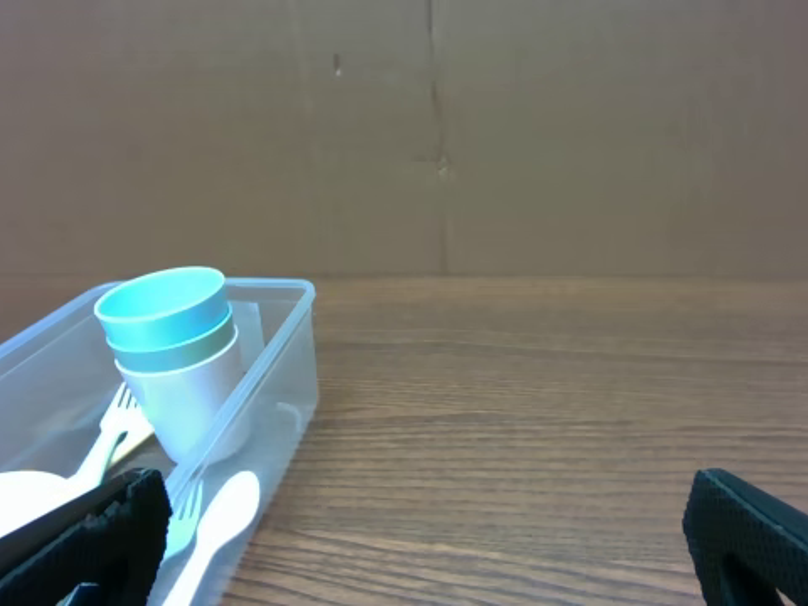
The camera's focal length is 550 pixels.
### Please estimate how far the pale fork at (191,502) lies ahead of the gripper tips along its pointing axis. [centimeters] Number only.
11.2

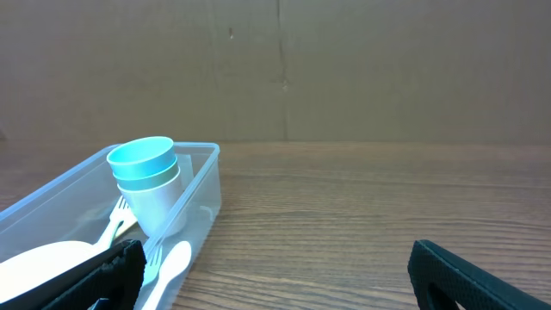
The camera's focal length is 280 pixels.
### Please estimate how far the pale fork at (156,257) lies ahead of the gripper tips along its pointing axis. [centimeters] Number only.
11.0

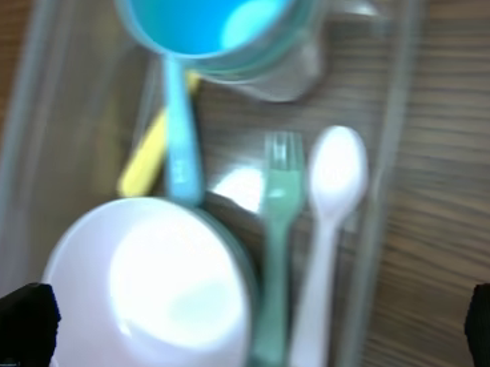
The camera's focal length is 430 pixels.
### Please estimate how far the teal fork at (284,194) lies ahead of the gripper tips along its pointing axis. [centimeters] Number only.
16.6

